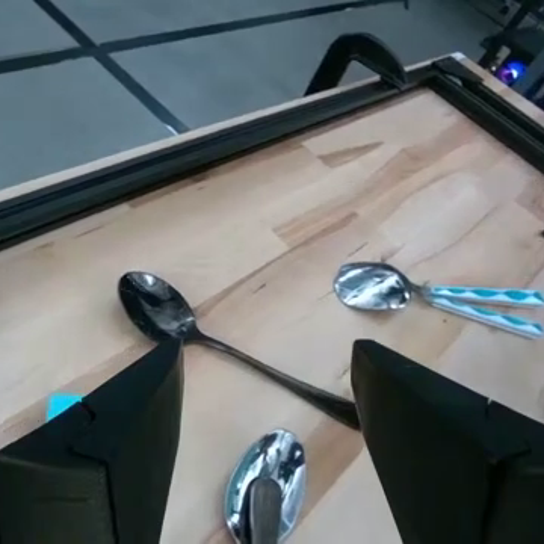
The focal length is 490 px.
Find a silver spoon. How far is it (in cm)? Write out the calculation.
Location: (272, 460)
Edge pixels: (232, 477), (302, 499)
Size in the image = sqrt((302 - 232)^2 + (499 - 477)^2) = 73 px
True size ≈ 3.8 cm
Depth = focal length * true size / size in the image = 490 * 3.8 / 73 = 25.5 cm
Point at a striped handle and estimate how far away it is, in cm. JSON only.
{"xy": [517, 325], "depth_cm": 39.7}
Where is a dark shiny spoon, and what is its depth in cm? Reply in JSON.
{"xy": [154, 304], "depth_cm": 28.0}
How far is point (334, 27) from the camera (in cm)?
285.8
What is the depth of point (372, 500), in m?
0.268
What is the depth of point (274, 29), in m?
2.587
